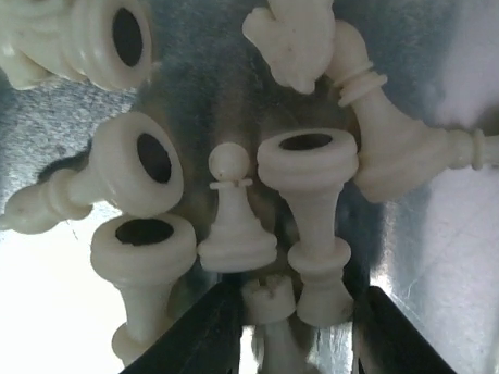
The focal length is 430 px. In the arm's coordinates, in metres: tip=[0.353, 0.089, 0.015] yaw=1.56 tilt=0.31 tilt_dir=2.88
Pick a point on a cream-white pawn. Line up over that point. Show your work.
Cream-white pawn: at (238, 246)
Going straight down, the gripper lands at: (301, 302)
Gap right in the image: about -0.012 m
Gap up in the image: about 0.019 m
Image right, in the arm's axes = (cos(yaw), sin(yaw)) = (cos(1.56), sin(1.56)) = (0.011, 1.000)
Image up, in the arm's axes = (-sin(yaw), cos(yaw)) = (-1.000, 0.011)
Move = gap right * image right + gap up * image up = -0.012 * (0.011, 1.000) + 0.019 * (-1.000, 0.011) = (-0.019, -0.012) m
Goal = tip + move = (0.353, 0.089) + (-0.019, -0.012) = (0.334, 0.077) m
Length of the move = sqrt((-0.019)^2 + (-0.012)^2) = 0.022 m
Lined up already (within 0.02 m)? 0.022 >= 0.02, so no
